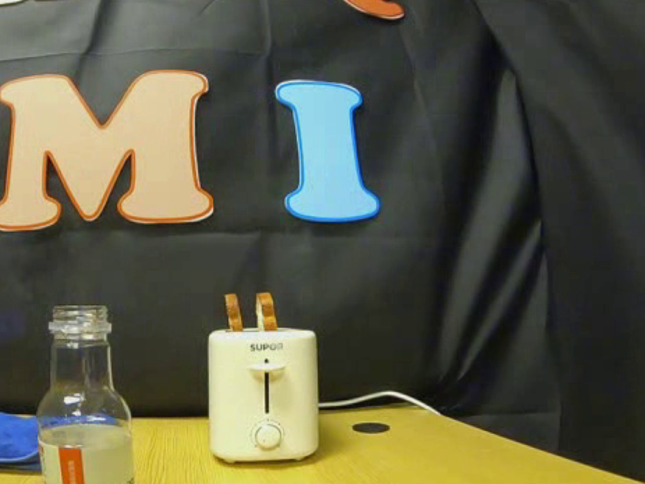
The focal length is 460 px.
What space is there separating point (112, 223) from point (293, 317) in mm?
345

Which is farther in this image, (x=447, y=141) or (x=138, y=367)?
(x=447, y=141)

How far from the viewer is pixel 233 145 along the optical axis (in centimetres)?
73.9

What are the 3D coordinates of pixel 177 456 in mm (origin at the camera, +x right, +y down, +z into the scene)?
(-170, 298, 462)

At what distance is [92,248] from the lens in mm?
641

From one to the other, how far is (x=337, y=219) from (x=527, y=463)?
519 millimetres

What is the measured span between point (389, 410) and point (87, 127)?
772 mm

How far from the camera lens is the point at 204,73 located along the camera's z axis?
2.483ft

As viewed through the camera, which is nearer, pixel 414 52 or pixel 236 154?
pixel 236 154

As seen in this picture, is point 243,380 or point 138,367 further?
point 138,367

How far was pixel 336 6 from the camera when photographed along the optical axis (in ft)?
2.932

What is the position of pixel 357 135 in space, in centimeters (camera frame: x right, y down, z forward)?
(7.2, -22.4, 81.2)

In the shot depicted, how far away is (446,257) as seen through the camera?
2.655ft

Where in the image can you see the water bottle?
(88, 430)

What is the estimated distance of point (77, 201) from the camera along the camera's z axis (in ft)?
2.096

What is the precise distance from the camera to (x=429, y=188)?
2.691 feet

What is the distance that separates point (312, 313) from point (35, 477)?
1.657 feet

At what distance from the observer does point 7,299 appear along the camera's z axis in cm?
58.9
